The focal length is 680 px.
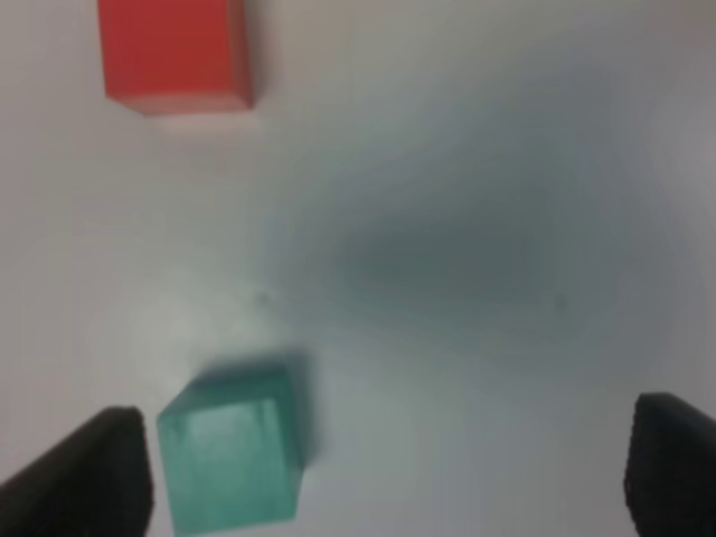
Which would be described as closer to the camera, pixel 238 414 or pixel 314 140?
pixel 238 414

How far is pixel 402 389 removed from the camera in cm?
25.4

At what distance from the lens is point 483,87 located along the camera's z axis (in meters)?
0.251

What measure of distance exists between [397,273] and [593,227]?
75mm

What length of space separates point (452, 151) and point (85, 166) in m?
0.133

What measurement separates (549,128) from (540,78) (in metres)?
0.018

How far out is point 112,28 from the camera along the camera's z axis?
0.205 meters

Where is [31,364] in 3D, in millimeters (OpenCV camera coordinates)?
(-118, 34, 248)

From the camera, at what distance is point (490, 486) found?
0.843 feet

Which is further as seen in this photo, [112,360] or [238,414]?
[112,360]

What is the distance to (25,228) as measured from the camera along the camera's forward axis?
0.246 metres

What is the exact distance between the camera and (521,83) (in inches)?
9.92

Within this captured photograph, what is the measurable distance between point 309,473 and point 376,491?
2.6cm

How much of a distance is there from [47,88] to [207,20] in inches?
3.00

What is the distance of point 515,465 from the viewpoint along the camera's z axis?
0.257 meters

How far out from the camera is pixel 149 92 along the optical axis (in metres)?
0.207

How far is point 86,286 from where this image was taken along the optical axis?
248 mm

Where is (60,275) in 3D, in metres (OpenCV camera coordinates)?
(-0.108, 0.002, 0.247)

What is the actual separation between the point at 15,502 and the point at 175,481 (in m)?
0.132

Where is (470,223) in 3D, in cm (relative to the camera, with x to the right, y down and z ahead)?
(4.1, -1.7, 25.3)
